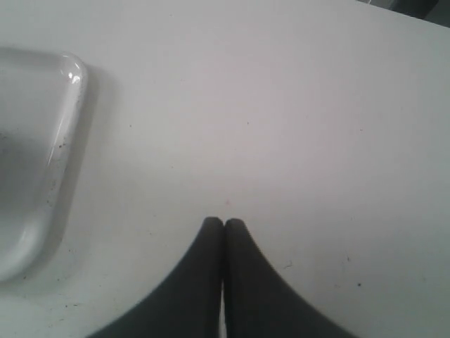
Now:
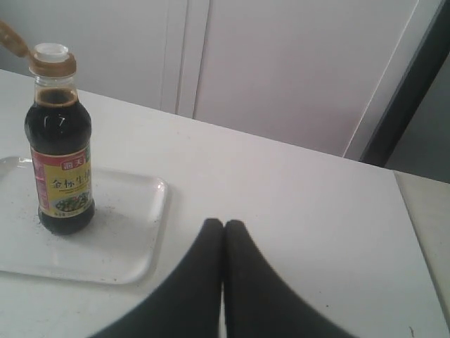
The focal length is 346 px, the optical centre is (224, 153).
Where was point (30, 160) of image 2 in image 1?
out of view
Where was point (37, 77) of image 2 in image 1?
out of view
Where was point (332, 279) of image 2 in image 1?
[369, 234]
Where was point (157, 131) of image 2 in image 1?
out of view
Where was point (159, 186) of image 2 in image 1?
[70, 74]
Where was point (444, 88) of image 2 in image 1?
out of view
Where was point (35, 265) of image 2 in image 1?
out of view
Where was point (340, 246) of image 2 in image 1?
[383, 171]
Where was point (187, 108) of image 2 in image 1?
out of view
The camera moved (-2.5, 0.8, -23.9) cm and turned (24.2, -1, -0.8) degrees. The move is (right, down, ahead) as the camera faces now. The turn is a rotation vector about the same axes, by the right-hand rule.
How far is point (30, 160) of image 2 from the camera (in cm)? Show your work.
In image 1: out of view, so can't triangulate
Estimated depth ≈ 54.8 cm
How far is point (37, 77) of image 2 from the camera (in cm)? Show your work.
In image 1: out of view, so can't triangulate
Estimated depth ≈ 33.7 cm
